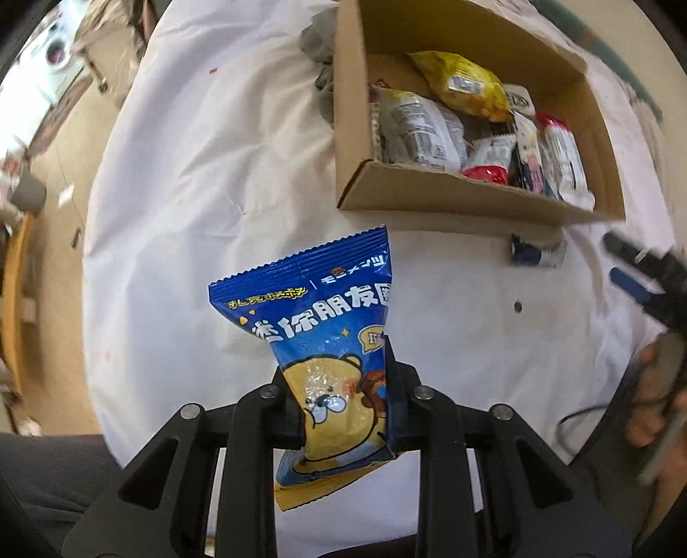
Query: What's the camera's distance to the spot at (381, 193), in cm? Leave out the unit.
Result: 14.6
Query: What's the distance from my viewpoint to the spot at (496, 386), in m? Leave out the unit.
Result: 0.177
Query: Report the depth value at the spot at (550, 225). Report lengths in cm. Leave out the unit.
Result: 20.8
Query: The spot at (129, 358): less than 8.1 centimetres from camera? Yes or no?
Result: no
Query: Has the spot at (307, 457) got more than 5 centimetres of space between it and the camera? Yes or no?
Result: yes
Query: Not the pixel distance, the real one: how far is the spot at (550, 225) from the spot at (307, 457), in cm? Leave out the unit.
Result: 28.5
